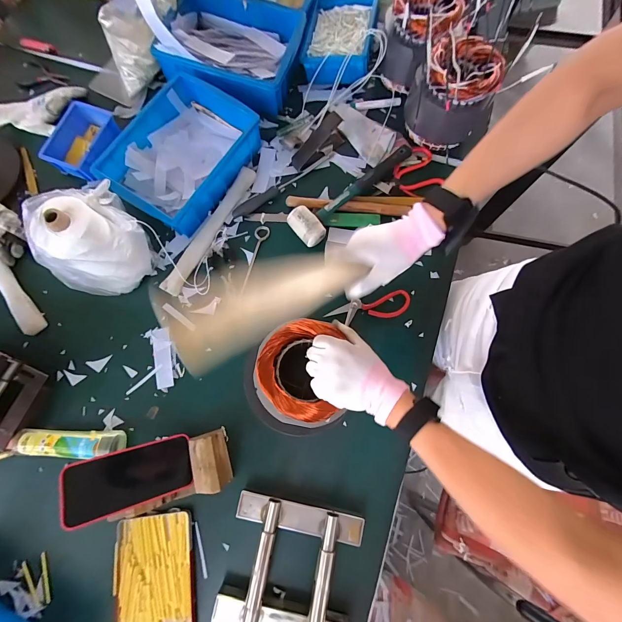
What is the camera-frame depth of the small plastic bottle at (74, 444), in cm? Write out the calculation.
Edges: (8, 444), (126, 444)
Physical size across the line of sight ≈ 20.0 cm
Size in the image = 126 − 8 = 118 px
Focal length ≈ 300 px
Distance = focal length × physical size / size in the image = 300 × 20.0 / 118 = 50.8 cm
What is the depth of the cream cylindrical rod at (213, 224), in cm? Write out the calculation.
Edges: (252, 169), (167, 292)
Physical size across the line of sight ≈ 29.9 cm
Size in the image = √((252 − 167)² + (292 − 169)²) = 150 px
Distance = focal length × physical size / size in the image = 300 × 29.9 / 150 = 59.8 cm
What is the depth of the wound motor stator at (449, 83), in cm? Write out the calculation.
Edges: (477, 35), (437, 149)
Physical size across the line of sight ≈ 23.4 cm
Size in the image = √((477 − 437)² + (149 − 35)²) = 121 px
Distance = focal length × physical size / size in the image = 300 × 23.4 / 121 = 58.0 cm
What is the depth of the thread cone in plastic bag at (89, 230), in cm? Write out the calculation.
Edges: (26, 239), (149, 239)
Physical size across the line of sight ≈ 21.0 cm
Size in the image = 149 − 26 = 123 px
Distance = focal length × physical size / size in the image = 300 × 21.0 / 123 = 51.2 cm
